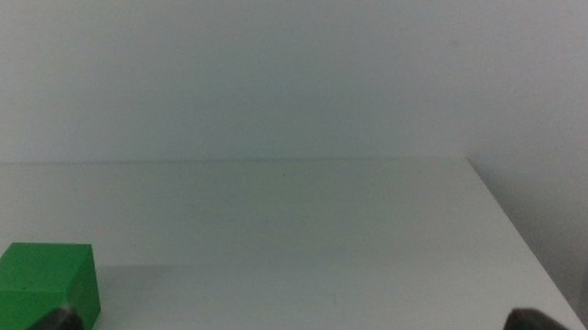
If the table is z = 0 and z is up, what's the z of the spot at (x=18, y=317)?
Measured up from the table, the spot at (x=18, y=317) is at 1.1 inches.
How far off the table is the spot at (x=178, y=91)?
Relative to the table, the height of the spot at (x=178, y=91) is 2.5 inches.
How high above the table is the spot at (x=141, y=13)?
The spot at (x=141, y=13) is 5.3 inches above the table.
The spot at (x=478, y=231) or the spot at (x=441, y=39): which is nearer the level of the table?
The one that's lower is the spot at (x=478, y=231).
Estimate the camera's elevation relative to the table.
The lens's height over the table is 10.6 inches.
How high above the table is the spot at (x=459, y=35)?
Relative to the table, the height of the spot at (x=459, y=35) is 4.7 inches.
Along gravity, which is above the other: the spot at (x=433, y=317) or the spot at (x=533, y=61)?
Of the spot at (x=433, y=317) and the spot at (x=533, y=61), the spot at (x=533, y=61) is higher.
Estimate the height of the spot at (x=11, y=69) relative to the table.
Measured up from the table, the spot at (x=11, y=69) is at 3.2 inches.
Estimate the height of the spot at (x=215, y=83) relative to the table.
Relative to the table, the height of the spot at (x=215, y=83) is 2.8 inches.
